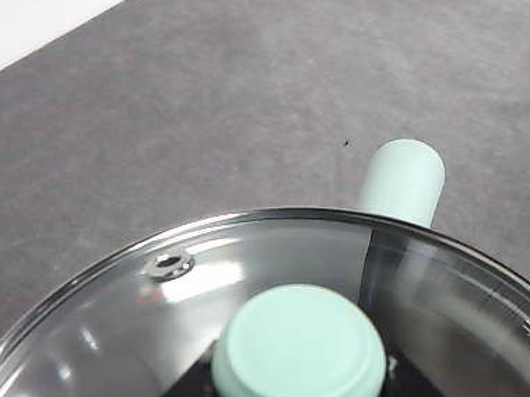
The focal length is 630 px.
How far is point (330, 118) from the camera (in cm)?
48.0
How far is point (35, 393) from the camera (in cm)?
16.7
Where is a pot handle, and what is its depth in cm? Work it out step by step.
Location: (406, 172)
Edges: (368, 170), (441, 190)
Size in pixels = √((441 - 368)² + (190 - 170)²) = 76 px
Physical size ≈ 3.0 cm
Distance = focal length · physical size / size in pixels = 630 · 3.0 / 76 = 24.9 cm
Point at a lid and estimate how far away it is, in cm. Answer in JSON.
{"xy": [88, 361], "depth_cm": 17.7}
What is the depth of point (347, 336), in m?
0.113
